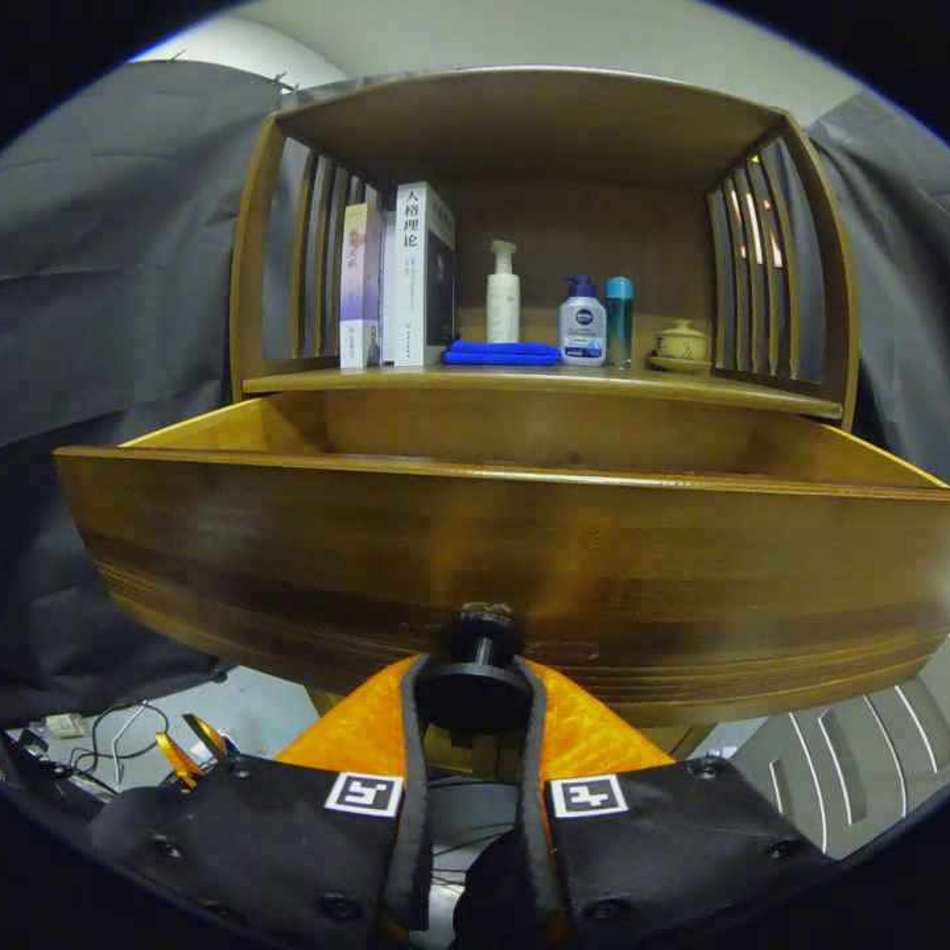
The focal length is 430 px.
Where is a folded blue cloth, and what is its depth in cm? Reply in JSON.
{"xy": [502, 352], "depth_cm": 47.3}
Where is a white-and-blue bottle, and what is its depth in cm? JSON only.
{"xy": [582, 323], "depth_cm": 49.3}
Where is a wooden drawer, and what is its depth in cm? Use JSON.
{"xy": [538, 561], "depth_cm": 14.1}
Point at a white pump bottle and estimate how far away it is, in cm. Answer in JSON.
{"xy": [503, 293], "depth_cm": 49.8}
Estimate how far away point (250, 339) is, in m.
0.349
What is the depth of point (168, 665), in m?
0.775
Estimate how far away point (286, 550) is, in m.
0.152
